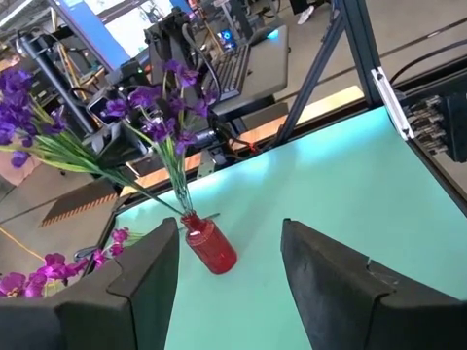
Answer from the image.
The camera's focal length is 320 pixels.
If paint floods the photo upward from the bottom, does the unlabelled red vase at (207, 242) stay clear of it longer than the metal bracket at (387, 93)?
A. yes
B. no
B
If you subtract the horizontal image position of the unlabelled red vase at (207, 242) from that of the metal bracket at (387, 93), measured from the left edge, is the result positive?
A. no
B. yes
B
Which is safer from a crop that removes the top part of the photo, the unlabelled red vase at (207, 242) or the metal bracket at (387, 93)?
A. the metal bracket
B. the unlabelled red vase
B
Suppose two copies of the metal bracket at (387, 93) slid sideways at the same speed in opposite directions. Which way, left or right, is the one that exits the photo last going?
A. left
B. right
A
